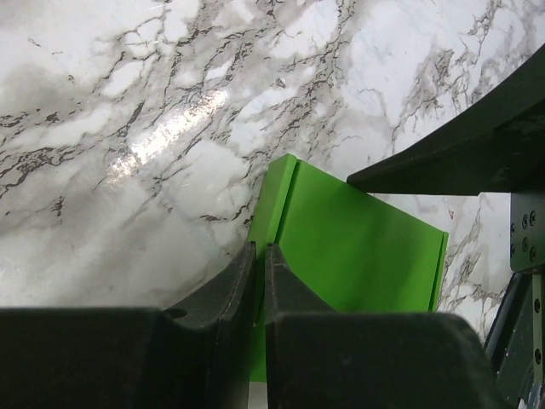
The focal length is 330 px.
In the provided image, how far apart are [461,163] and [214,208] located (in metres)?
0.114

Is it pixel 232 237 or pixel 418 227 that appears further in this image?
pixel 418 227

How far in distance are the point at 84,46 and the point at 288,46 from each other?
112 mm

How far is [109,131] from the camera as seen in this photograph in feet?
0.474

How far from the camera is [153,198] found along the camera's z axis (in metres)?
0.151

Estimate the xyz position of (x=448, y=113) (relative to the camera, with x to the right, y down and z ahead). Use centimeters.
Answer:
(15.2, -8.3, 29.0)

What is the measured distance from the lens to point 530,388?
0.322m

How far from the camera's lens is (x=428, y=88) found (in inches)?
10.95

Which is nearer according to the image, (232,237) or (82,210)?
(82,210)

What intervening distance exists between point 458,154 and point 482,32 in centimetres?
29.8

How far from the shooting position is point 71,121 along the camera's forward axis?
0.449 ft

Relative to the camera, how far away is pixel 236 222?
0.172 meters

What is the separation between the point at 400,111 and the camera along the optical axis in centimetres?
25.4

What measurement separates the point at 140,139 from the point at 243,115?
5.7 centimetres

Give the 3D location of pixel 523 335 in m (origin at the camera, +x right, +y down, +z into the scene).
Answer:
(0.246, 0.125, 0.327)

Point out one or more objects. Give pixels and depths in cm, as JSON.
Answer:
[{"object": "green paper box", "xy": [358, 247], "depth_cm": 17.6}]

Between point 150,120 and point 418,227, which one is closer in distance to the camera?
point 150,120

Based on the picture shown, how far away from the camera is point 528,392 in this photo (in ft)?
1.047
